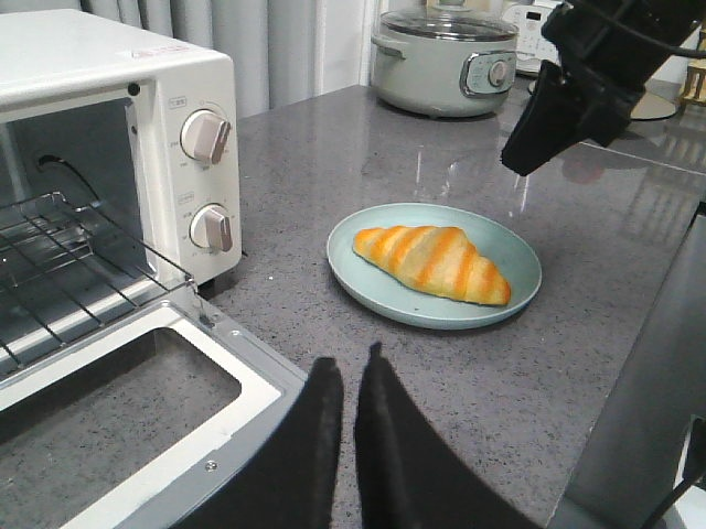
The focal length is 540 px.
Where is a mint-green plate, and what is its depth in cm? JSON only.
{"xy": [373, 287], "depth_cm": 49.2}
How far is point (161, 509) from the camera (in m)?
0.281
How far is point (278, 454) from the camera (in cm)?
7.6
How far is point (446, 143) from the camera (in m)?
0.825
